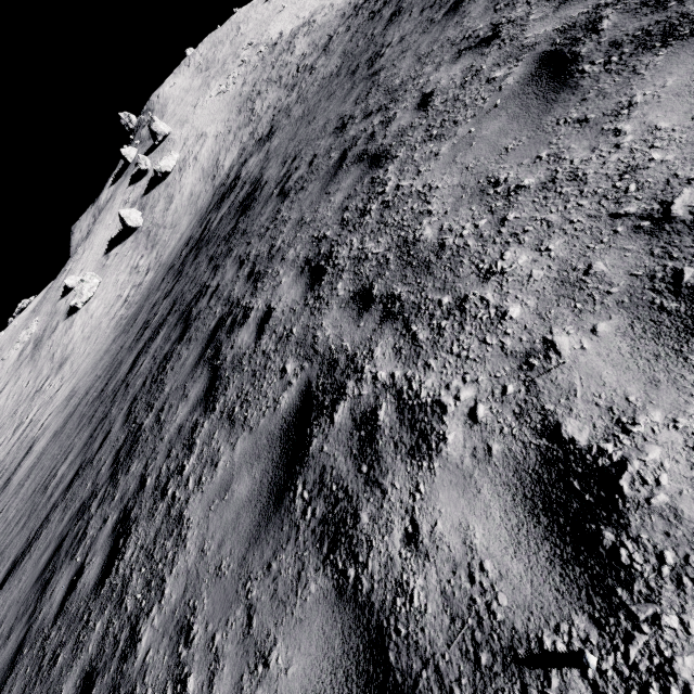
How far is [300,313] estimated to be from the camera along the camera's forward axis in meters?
4.09

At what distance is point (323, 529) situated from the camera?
212 cm

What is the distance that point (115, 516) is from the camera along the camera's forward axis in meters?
4.66

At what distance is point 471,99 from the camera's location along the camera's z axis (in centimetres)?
413

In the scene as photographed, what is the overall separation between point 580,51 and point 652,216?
2.39 m

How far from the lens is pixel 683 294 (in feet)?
5.01

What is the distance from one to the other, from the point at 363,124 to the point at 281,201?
2672 mm

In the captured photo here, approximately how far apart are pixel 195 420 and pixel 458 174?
4.22 meters

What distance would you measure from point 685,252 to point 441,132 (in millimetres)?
3358

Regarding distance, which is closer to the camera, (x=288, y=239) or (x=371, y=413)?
(x=371, y=413)

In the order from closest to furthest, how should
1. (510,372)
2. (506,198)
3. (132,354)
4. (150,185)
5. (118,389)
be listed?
(510,372), (506,198), (118,389), (132,354), (150,185)

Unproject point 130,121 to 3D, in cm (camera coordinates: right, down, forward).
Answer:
(-4181, -4349, 6706)

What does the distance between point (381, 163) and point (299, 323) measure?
283 centimetres

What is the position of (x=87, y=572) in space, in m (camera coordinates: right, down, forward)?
(-3.21, 2.78, 4.29)

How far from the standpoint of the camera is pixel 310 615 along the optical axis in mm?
1861

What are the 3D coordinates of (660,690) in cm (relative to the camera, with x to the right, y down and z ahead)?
(92, 100, 101)

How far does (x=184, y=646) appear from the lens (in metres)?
2.38

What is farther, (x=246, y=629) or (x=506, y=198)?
(x=506, y=198)

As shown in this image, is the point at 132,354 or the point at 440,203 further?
the point at 132,354

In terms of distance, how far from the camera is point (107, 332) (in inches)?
1071

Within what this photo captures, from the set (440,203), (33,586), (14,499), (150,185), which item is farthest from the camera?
(150,185)

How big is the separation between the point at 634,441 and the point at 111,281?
40.5m

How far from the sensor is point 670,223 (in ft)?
5.69
